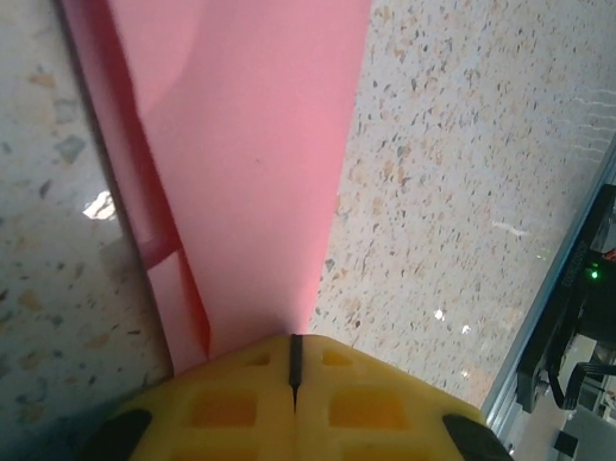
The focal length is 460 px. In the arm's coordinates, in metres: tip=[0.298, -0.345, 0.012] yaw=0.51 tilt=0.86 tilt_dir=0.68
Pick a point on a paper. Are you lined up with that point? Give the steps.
Paper: at (239, 5)
Spot straight below the gripper: (282, 354)
Gap right in the image ≈ -0.011 m
Gap up in the image ≈ 0.066 m
Image right, in the arm's axes = (cos(yaw), sin(yaw)) = (cos(0.51), sin(0.51)) = (0.873, 0.488)
Image up, in the arm's axes = (-sin(yaw), cos(yaw)) = (-0.488, 0.873)
Move = gap right × image right + gap up × image up = -0.011 × (0.873, 0.488) + 0.066 × (-0.488, 0.873) = (-0.042, 0.052) m
Target = tip + move = (0.298, -0.345) + (-0.042, 0.052) = (0.256, -0.293) m
Distance to move = √((-0.042)² + 0.052²) = 0.067 m
Lined up (within 0.02 m)? 0.067 ≥ 0.02, so no
